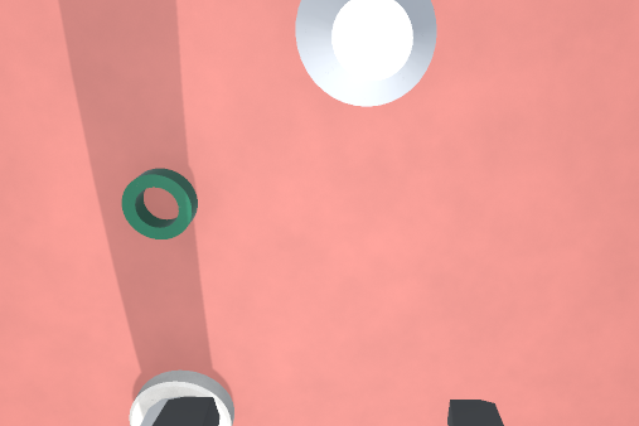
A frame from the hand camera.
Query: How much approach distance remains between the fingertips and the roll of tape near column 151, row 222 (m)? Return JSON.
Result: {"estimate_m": 0.284}
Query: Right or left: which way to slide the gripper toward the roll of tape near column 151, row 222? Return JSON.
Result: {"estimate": "left"}
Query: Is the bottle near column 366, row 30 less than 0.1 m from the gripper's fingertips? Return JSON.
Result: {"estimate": false}
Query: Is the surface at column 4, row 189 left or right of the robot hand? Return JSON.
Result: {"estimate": "left"}
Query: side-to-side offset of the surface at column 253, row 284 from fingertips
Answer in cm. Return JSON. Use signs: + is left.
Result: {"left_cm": 10.2}
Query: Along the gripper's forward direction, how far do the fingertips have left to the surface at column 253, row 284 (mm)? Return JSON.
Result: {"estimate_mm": 282}
